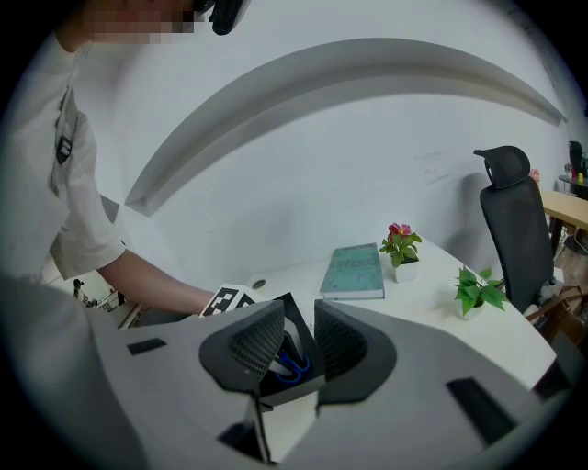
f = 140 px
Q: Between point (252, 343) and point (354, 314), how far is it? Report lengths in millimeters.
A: Just about 65 mm.
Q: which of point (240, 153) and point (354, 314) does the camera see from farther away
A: The more distant is point (240, 153).
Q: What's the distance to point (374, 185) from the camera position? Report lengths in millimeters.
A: Estimated at 452 mm.
